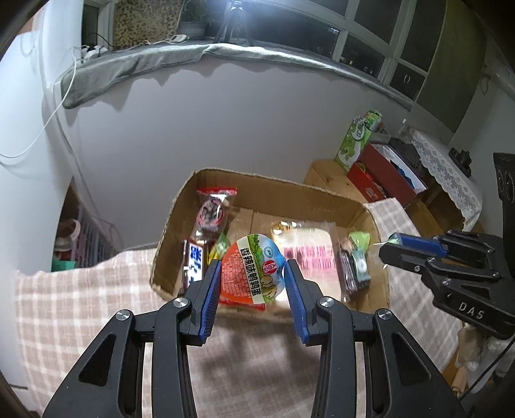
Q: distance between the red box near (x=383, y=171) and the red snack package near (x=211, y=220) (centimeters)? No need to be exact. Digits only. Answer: 75
